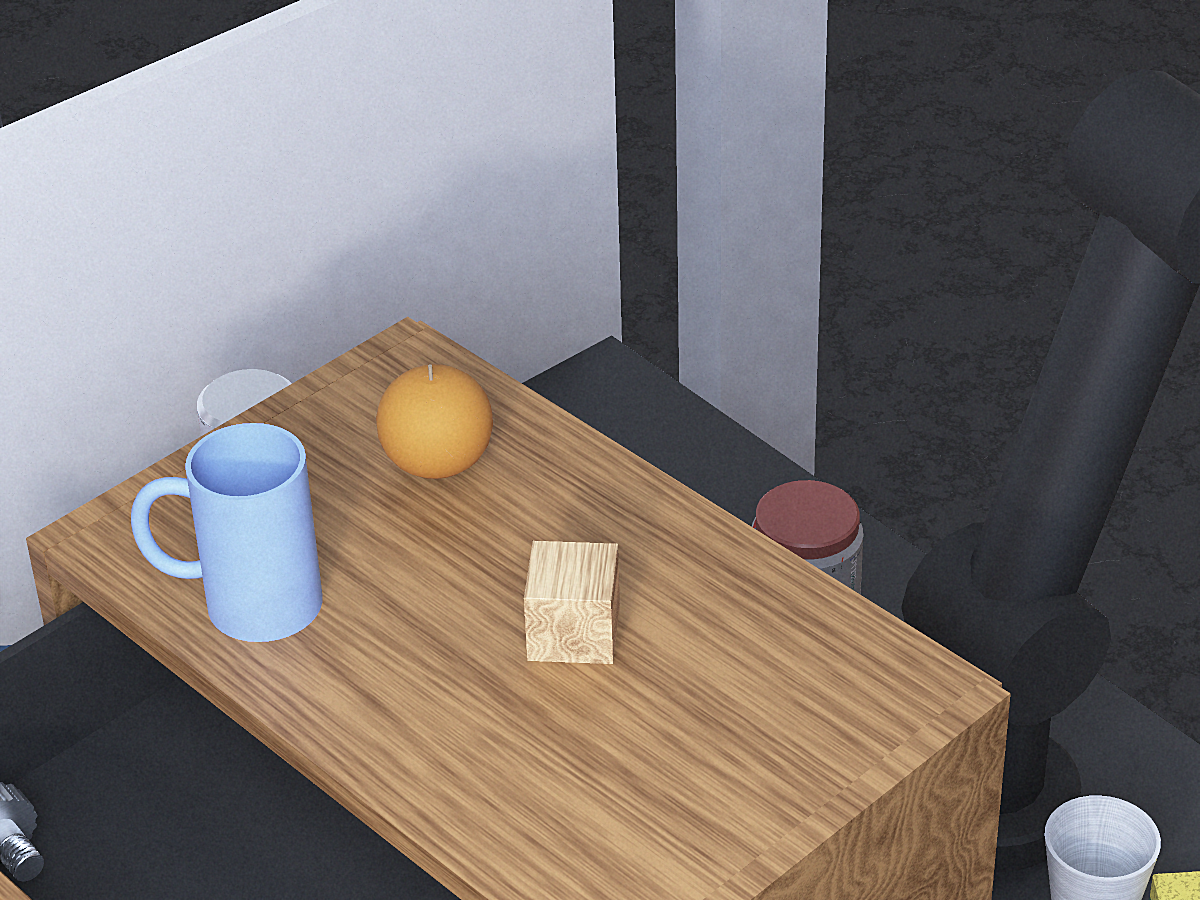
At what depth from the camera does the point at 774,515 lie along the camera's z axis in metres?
2.112

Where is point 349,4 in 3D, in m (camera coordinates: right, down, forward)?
(-0.190, -0.337, 2.129)

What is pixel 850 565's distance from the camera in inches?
83.06

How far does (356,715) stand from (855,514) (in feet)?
2.154

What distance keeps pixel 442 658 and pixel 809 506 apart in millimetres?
596

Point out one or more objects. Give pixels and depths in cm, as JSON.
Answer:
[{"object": "bolt", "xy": [18, 834], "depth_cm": 162.8}, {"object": "block", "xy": [572, 602], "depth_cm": 154.6}]

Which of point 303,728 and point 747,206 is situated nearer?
point 303,728

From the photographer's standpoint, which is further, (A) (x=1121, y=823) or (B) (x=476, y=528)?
(A) (x=1121, y=823)

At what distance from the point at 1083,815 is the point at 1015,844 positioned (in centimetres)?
5.8

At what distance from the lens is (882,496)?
3.721m

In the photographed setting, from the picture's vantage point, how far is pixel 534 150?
2.343 metres

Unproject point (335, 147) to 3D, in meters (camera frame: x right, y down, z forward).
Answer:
(-0.206, -0.236, 2.192)

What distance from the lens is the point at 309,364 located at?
2.290 meters

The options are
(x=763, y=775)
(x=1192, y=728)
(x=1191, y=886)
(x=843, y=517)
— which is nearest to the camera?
(x=763, y=775)

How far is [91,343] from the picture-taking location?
6.966 feet

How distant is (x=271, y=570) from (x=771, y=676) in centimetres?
28.4

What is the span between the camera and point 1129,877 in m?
1.908

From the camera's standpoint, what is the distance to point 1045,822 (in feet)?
6.603
